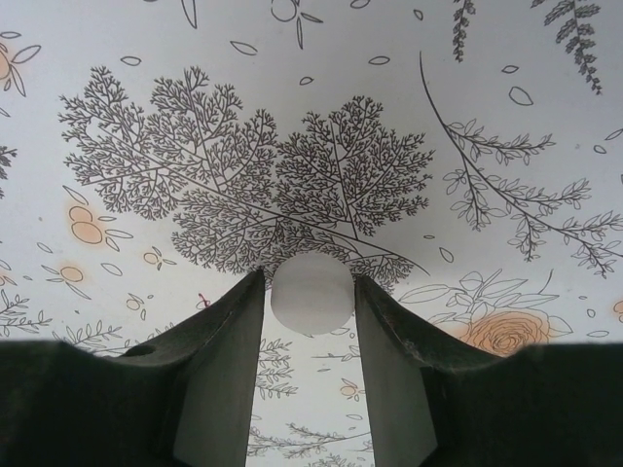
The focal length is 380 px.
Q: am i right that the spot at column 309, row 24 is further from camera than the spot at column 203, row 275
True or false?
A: False
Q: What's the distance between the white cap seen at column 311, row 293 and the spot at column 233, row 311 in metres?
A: ~0.049 m
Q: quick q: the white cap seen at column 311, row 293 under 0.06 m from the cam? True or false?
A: False
